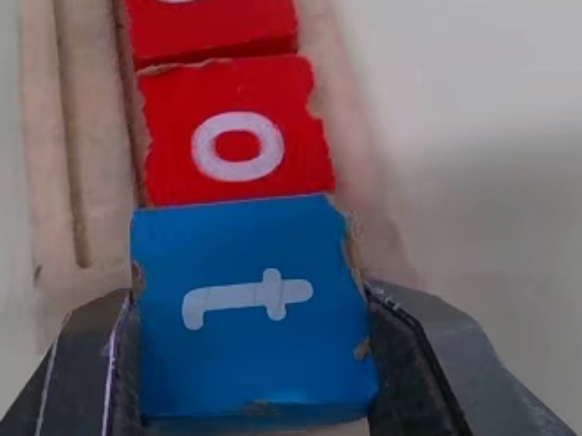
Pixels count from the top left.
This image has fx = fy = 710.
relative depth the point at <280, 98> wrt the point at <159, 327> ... 31 mm.
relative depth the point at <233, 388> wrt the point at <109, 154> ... -34 mm.
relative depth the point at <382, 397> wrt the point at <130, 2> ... -44 mm.
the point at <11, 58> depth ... 132 mm.
